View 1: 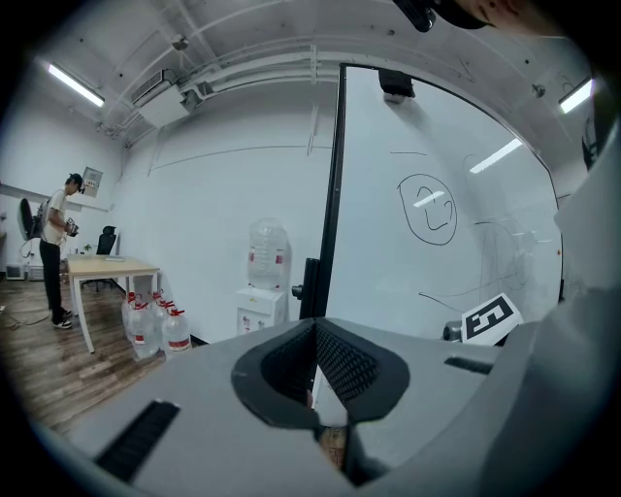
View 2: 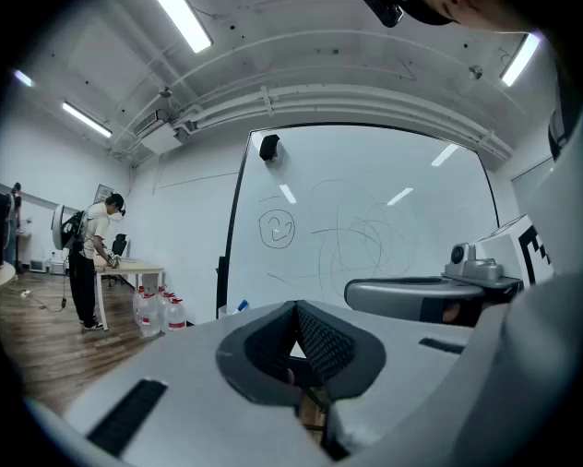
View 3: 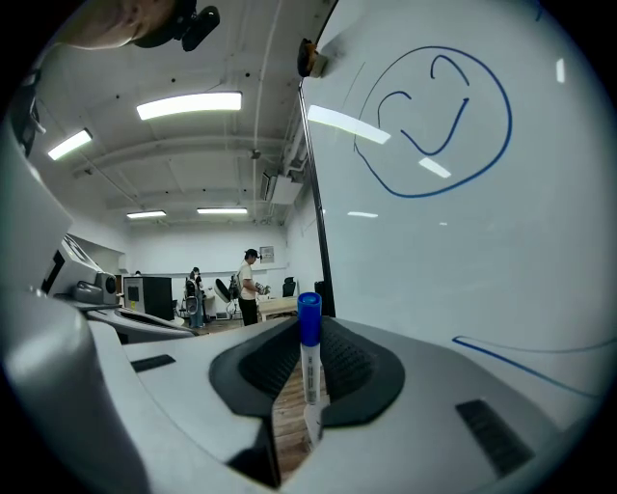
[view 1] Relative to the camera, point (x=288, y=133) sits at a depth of 49.1 inches.
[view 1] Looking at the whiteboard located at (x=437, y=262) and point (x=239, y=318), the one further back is point (x=239, y=318).
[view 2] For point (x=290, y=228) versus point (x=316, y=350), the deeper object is point (x=290, y=228).
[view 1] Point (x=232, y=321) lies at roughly 44.9 inches from the camera.
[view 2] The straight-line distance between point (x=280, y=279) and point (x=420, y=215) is 20.1 inches.
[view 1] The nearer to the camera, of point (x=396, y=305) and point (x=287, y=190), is point (x=396, y=305).
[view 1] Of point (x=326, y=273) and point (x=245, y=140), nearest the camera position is point (x=326, y=273).
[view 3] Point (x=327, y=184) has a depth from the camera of 8.0 inches.
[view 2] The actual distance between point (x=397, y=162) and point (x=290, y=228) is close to 18.4 inches.
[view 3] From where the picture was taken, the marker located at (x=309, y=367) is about 4.2 inches away.
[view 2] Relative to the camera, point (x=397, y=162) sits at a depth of 16.0 inches.
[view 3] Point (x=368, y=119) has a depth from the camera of 4.4 inches.
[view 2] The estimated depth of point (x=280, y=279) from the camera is 16.8 inches.
